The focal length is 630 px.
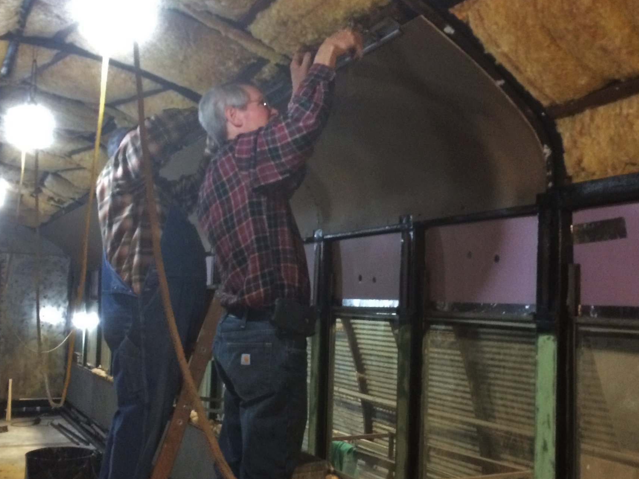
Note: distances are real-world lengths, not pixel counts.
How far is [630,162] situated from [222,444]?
5.03 feet

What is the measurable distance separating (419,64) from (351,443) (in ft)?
6.42

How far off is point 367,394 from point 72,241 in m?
6.12

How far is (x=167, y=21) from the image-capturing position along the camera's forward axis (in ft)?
7.79

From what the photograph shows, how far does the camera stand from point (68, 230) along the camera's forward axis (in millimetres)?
7692

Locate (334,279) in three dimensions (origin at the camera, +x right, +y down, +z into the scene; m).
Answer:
(0.07, 0.20, 3.15)

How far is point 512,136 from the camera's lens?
2059 mm

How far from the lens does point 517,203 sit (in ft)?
7.03

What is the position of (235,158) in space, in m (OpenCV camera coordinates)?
(-0.26, -0.25, 1.95)

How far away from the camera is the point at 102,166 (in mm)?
4998

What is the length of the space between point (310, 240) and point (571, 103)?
169 cm

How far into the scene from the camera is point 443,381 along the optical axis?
2542 millimetres

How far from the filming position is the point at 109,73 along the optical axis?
306 cm

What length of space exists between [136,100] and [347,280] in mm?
1528

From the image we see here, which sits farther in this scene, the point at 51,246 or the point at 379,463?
the point at 51,246

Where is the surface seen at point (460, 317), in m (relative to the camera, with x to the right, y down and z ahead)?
(0.54, 0.30, 2.40)

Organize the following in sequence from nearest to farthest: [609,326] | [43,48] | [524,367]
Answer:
[609,326] → [524,367] → [43,48]

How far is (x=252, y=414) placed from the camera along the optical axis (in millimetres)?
1774

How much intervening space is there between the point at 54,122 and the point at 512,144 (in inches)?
116

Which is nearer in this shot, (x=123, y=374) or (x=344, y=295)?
(x=123, y=374)

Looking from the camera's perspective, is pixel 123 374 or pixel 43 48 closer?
pixel 123 374

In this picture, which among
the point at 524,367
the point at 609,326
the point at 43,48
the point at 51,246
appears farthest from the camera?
the point at 51,246

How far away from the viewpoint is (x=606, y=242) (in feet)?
6.20
